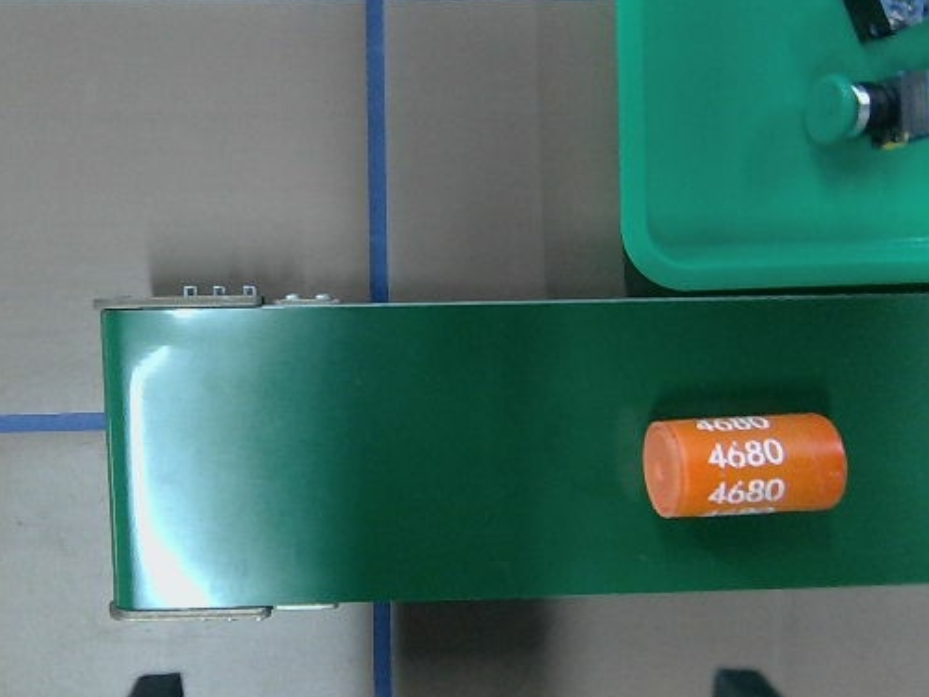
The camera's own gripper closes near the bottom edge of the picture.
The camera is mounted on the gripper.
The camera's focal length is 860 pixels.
Robot, is the orange cylinder under 500 millimeters from your finger tips?
Answer: yep
